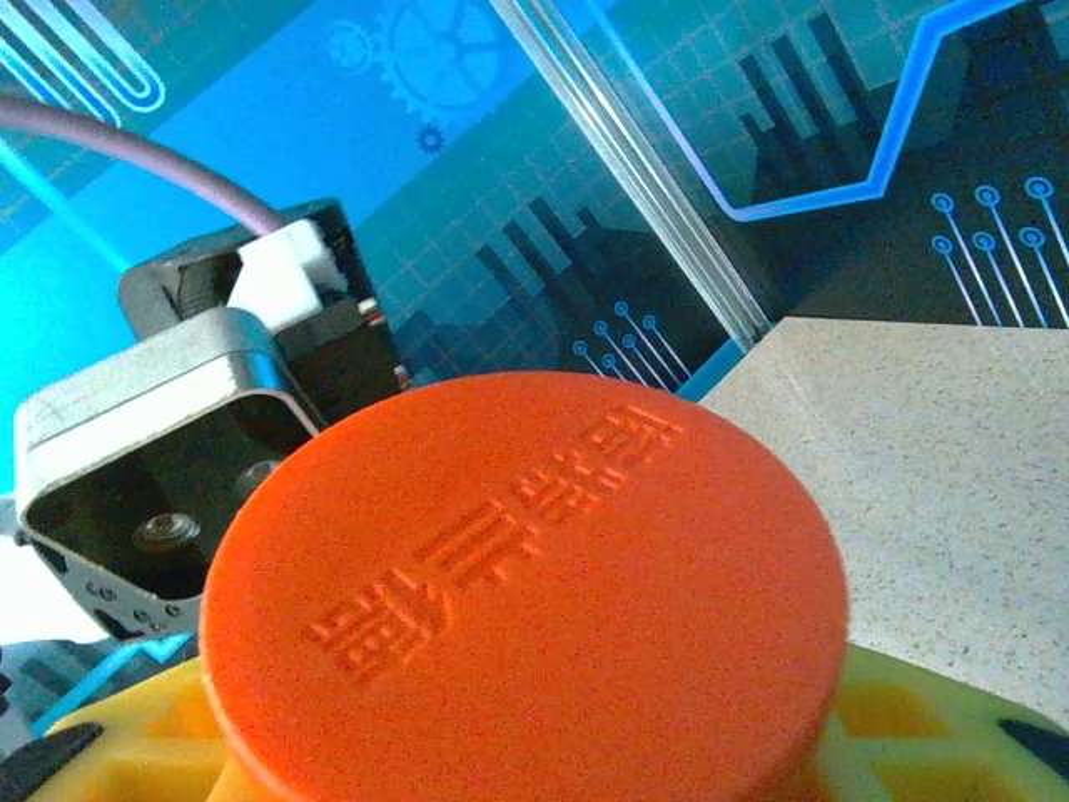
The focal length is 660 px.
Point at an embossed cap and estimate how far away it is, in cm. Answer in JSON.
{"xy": [535, 585], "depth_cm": 5.4}
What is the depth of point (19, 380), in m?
0.637
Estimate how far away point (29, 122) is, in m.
0.144
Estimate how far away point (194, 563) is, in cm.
11.5
